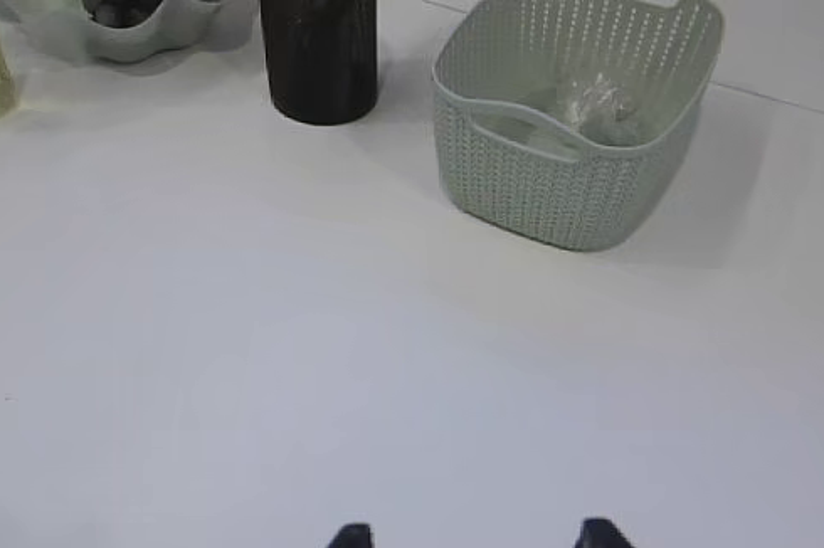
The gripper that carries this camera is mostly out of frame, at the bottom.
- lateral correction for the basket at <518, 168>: 35 millimeters right
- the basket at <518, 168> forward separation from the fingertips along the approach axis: 389 millimeters
